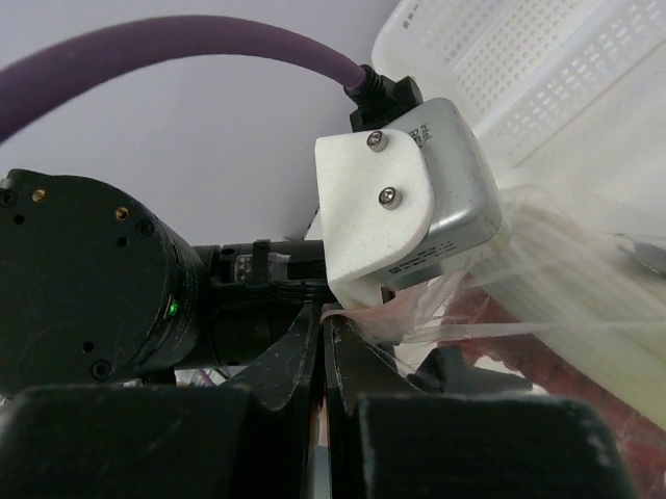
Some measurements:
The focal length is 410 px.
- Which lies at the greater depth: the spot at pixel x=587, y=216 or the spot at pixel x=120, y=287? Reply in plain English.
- The spot at pixel x=587, y=216, it's more distant.
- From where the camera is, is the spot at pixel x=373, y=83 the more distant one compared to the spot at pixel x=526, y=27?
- Nope.
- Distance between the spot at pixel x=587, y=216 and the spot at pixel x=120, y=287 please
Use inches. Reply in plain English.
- That's roughly 13.7 inches.
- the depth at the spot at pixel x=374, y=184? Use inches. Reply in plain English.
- Looks like 4.4 inches.
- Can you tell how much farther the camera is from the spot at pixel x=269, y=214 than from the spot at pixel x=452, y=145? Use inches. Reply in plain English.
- Estimated 26.6 inches.
